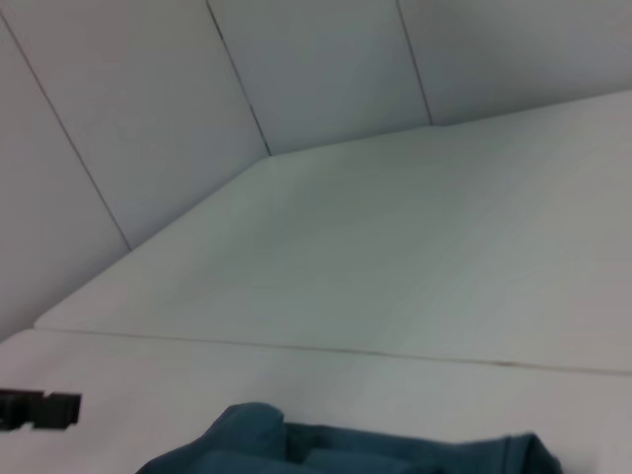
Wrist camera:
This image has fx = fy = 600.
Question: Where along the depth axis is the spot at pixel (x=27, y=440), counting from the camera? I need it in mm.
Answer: 563

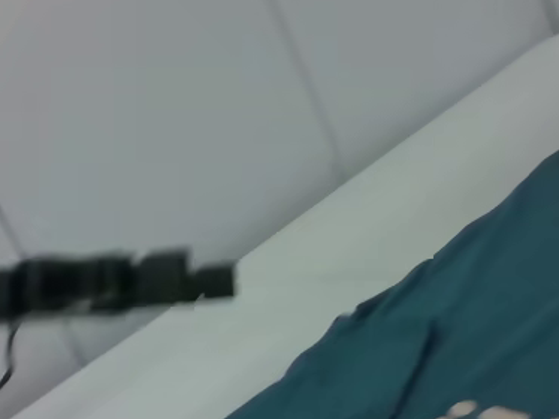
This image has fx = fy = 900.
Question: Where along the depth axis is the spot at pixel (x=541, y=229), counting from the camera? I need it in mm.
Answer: 682

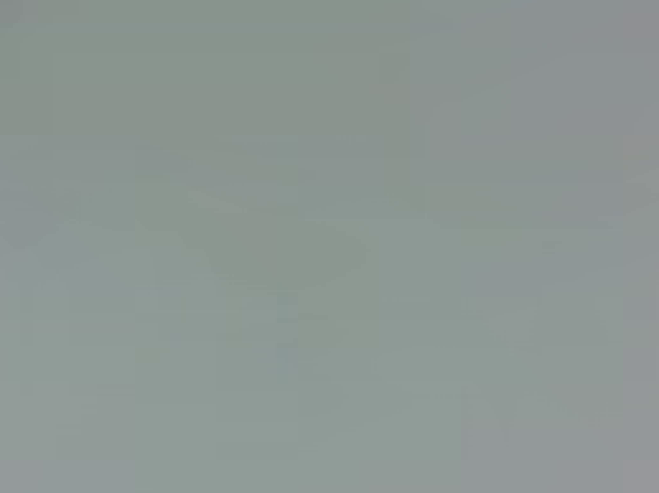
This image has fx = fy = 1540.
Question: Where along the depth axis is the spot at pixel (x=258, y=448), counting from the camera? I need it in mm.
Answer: 425

